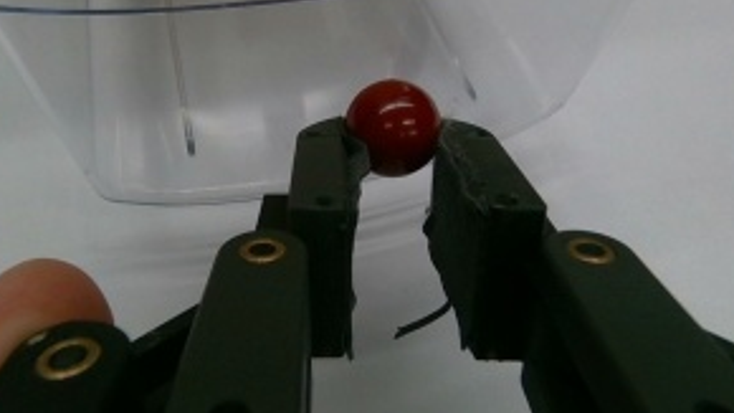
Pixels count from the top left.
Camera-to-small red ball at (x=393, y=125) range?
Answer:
0.10 metres
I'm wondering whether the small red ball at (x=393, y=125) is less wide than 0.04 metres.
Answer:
yes
